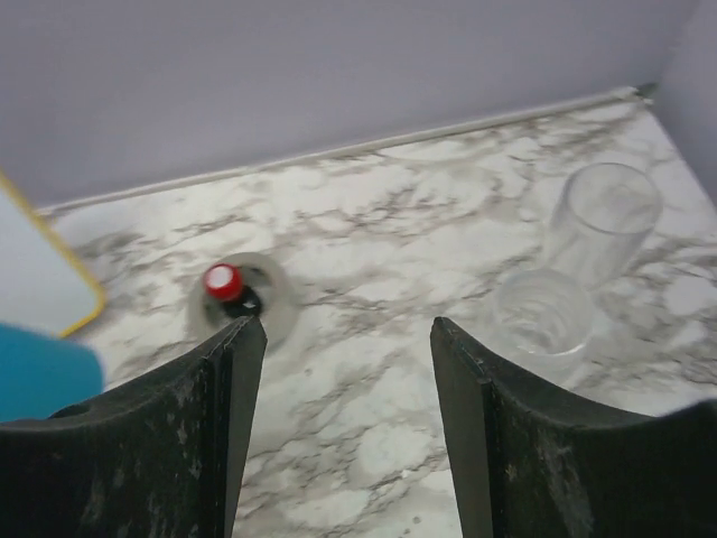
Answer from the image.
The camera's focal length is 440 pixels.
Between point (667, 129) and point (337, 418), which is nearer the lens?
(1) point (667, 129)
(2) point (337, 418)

2

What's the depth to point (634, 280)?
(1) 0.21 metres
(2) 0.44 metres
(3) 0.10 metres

2

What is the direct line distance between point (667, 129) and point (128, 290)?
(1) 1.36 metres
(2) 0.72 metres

2

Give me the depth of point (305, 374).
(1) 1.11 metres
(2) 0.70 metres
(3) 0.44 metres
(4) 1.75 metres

3

